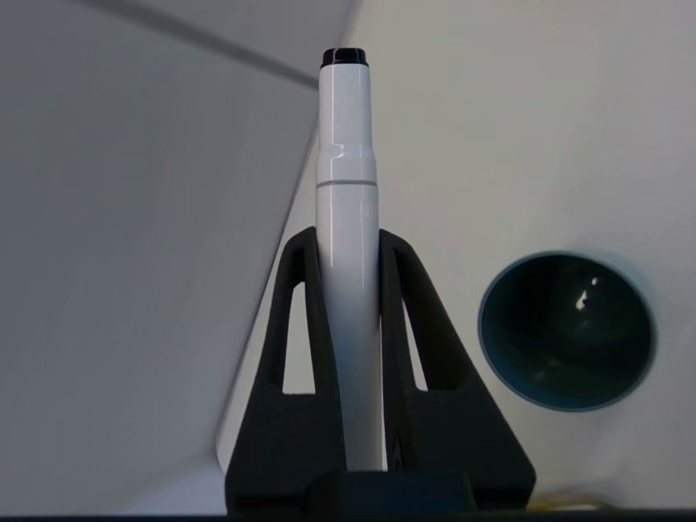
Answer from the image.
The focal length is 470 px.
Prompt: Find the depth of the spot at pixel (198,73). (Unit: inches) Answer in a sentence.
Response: The spot at pixel (198,73) sits 12.7 inches from the camera.

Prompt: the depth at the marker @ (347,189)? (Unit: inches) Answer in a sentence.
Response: The camera depth at the marker @ (347,189) is 4.4 inches.

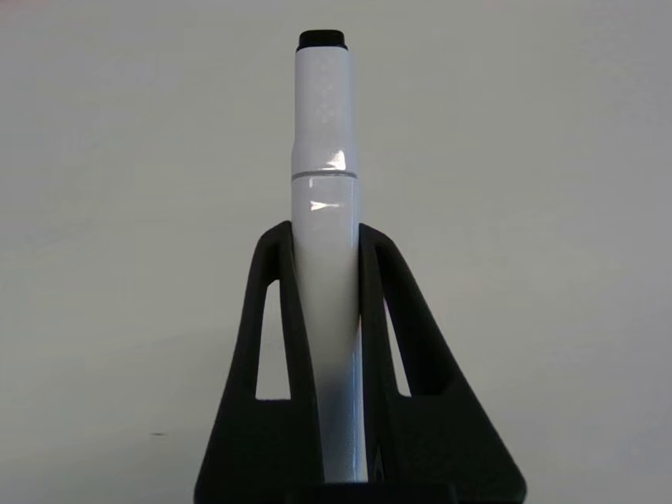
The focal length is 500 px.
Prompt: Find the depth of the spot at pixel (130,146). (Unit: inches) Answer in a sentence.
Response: The spot at pixel (130,146) sits 7.9 inches from the camera.

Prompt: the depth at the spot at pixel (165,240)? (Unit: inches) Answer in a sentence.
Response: The camera depth at the spot at pixel (165,240) is 7.5 inches.

